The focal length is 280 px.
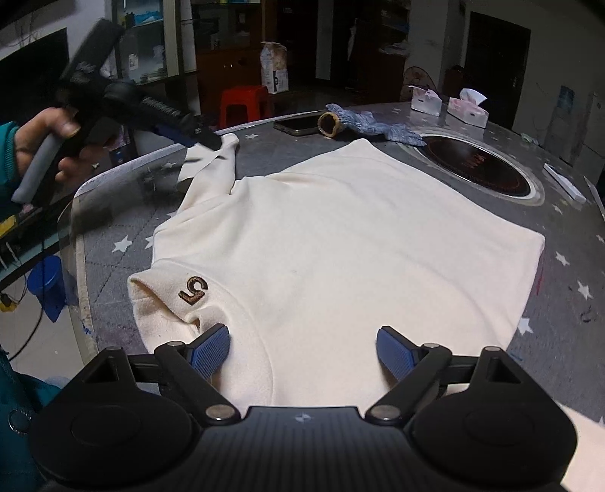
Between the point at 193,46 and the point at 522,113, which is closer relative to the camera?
the point at 193,46

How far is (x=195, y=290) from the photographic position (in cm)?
15.4

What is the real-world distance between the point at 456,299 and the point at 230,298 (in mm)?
152

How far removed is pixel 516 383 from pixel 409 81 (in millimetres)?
4460

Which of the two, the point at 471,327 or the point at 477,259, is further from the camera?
the point at 477,259

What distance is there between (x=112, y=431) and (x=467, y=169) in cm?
50.2

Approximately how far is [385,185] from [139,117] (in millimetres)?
260

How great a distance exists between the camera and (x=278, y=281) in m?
0.191

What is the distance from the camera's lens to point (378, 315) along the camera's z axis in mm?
171

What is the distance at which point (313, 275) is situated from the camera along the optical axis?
196 mm

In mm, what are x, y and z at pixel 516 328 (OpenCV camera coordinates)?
(160, 50, 161)

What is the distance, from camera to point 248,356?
0.458ft

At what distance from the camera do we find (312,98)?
3.474m

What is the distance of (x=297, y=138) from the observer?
0.413 meters

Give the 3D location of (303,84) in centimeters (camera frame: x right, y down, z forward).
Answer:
(2.0, -291.3, 395.0)

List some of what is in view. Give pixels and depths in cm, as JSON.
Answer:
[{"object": "round black hotplate", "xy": [480, 167], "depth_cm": 40.4}, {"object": "cream sweater", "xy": [340, 242], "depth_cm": 22.1}]

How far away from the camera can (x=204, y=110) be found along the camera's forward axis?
178.5cm

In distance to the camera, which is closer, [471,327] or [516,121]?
[471,327]
